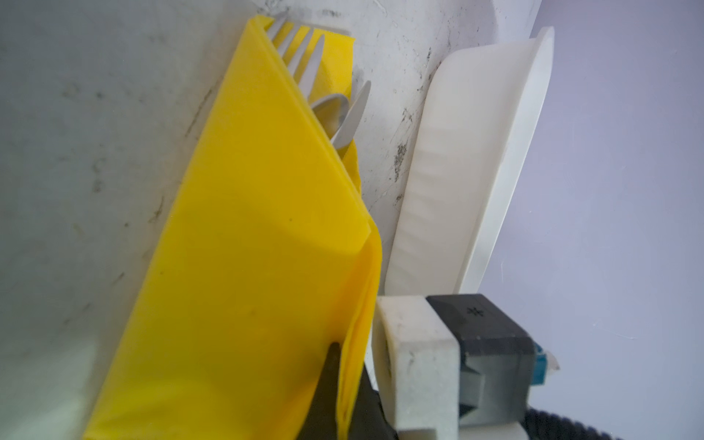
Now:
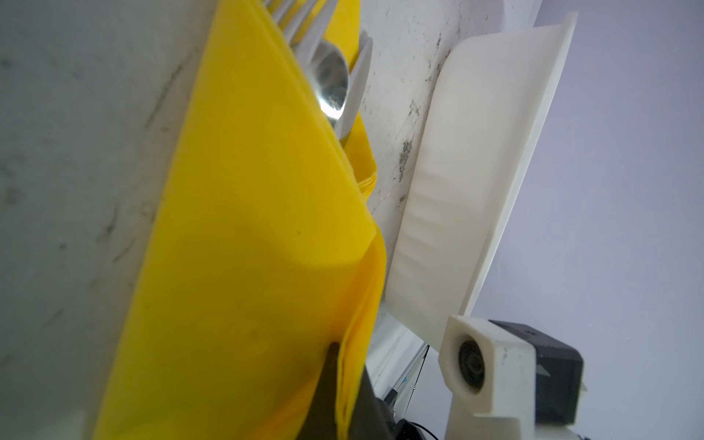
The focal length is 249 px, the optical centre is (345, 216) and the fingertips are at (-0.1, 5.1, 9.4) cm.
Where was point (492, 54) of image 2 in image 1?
[475, 66]
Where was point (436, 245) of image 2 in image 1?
[429, 240]
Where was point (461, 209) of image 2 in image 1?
[450, 206]
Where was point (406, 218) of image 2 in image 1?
[403, 216]
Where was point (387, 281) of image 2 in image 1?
[386, 276]
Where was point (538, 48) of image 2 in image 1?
[514, 61]
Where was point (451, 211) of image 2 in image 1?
[442, 208]
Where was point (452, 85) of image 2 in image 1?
[442, 94]
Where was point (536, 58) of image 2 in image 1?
[512, 70]
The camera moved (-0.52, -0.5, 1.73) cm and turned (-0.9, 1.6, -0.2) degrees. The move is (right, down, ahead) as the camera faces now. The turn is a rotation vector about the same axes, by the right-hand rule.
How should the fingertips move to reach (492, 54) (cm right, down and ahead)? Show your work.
Same point in image 1: (475, 66)
Lens distortion: small
Corrected for the turn = (475, 66) rotated by (0.9, -1.6, 0.2) degrees = (468, 63)
Shift in x = 468 - 492 = -24 px
Pixels from centre = 468 - 345 = 123 px
Depth = (focal length × move right - pixels from centre × move ahead) / shift = (249 × (-0.52) - 123 × 1.73) / (-24) = (-129.48 - 212.79) / (-24) = -342.27 / (-24) = 14.3 cm
Right of the camera ≈ 8.5 cm
Down from the camera ≈ -8.8 cm
Offset = (right, down, depth) - fingertips = (8.5, -8.8, 14.3) - (-0.1, 5.1, 9.4) = (8.6, -13.9, 4.9) cm
Between the fingers? no
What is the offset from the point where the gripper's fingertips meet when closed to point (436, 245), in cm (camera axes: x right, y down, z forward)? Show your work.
Same point in image 1: (429, 240)
Lens distortion: small
Corrected for the turn = (429, 240) rotated by (0.9, -1.6, 0.2) degrees = (421, 236)
Shift in x = 421 - 436 = -15 px
Pixels from centre = 421 - 345 = 76 px
Depth = (focal length × move right - pixels from centre × move ahead) / shift = (249 × (-0.52) - 76 × 1.73) / (-15) = (-129.48 - 131.48) / (-15) = -260.96 / (-15) = 17.4 cm
Right of the camera = (x - centre x) × depth / focal length = (436 - 345) × 17.4 / 249 = 6.4 cm
Down from the camera = (y - centre y) × depth / focal length = (245 - 216) × 17.4 / 249 = 2.0 cm
Offset = (right, down, depth) - fingertips = (6.4, 2.0, 17.4) - (-0.1, 5.1, 9.4) = (6.5, -3.1, 8.0) cm
Between the fingers? no
